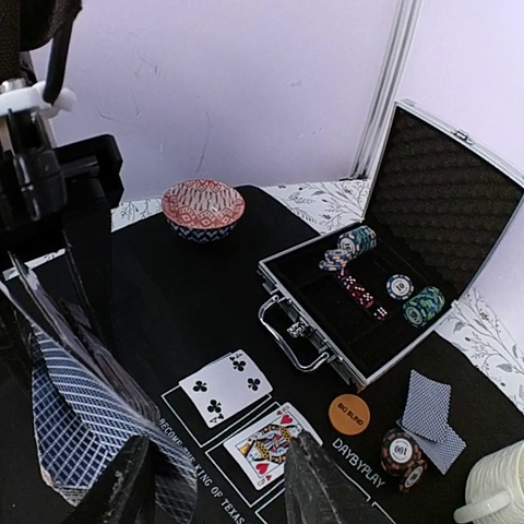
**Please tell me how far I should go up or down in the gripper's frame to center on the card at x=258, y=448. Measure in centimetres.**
22.0 centimetres down

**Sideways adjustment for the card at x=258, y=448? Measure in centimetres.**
4.2 centimetres right

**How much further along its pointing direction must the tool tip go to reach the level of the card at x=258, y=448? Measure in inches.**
approx. 6.3 inches

